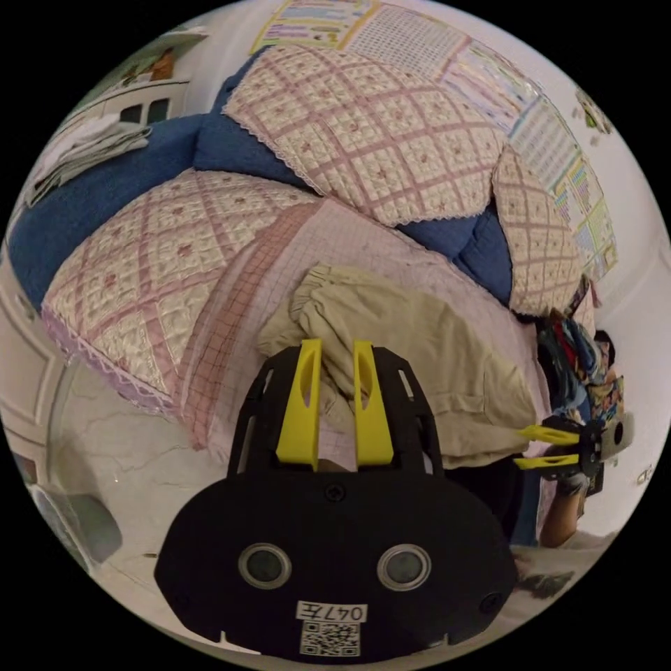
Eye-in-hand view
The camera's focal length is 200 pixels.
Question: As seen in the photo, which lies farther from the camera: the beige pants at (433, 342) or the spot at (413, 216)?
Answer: That would be the spot at (413, 216).

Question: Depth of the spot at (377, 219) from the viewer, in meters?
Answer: 0.736 m.

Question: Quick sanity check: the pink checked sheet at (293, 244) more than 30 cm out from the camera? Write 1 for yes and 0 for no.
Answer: 1

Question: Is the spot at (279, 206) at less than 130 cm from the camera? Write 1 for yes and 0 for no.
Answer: 1

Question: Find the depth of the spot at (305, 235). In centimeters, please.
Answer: It's roughly 52.2 cm from the lens.

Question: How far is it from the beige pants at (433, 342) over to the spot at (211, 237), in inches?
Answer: Straight line: 25.7 in.

